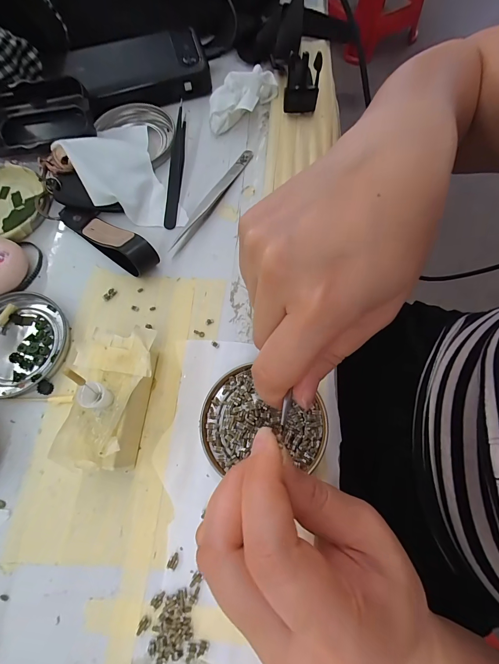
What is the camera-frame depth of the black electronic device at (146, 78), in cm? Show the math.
Edge pixels: (62, 75), (202, 47)
Physical size parallel to the image plane ≈ 13.8 cm
Size in pixels = √((202 - 62)² + (75 - 47)²) = 143 px
Focal length ≈ 310 px
Depth = focal length · physical size / size in pixels = 310 · 13.8 / 143 = 29.9 cm
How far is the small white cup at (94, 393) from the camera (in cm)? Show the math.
Edge pixels: (75, 395), (113, 395)
Physical size parallel to the image plane ≈ 2.1 cm
Size in pixels = 113 - 75 = 38 px
Depth = focal length · physical size / size in pixels = 310 · 2.1 / 38 = 17.1 cm
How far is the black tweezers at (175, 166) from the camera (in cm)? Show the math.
Edge pixels: (181, 101), (169, 230)
Physical size parallel to the image plane ≈ 11.6 cm
Size in pixels = √((181 - 169)² + (230 - 101)²) = 130 px
Depth = focal length · physical size / size in pixels = 310 · 11.6 / 130 = 27.7 cm
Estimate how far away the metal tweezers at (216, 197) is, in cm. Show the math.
Edge pixels: (249, 150), (171, 253)
Physical size parallel to the image plane ≈ 11.3 cm
Size in pixels = √((249 - 171)² + (253 - 150)²) = 129 px
Depth = focal length · physical size / size in pixels = 310 · 11.3 / 129 = 27.2 cm
